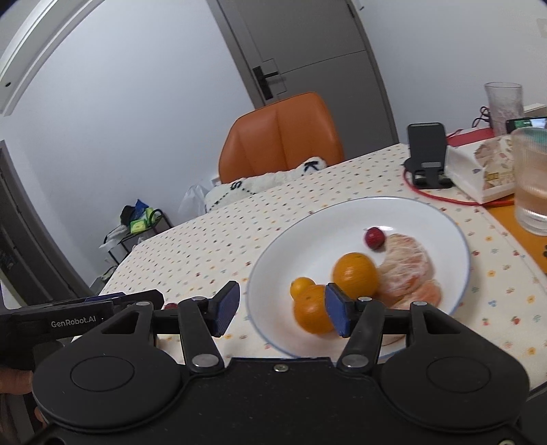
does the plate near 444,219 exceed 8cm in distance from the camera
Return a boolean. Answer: True
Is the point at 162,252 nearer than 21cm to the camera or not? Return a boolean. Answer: False
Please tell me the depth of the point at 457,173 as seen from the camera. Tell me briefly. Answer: 27.2cm or so.
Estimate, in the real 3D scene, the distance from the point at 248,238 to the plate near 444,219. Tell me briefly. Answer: ~28.5cm
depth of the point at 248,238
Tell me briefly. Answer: Approximately 40.1cm.
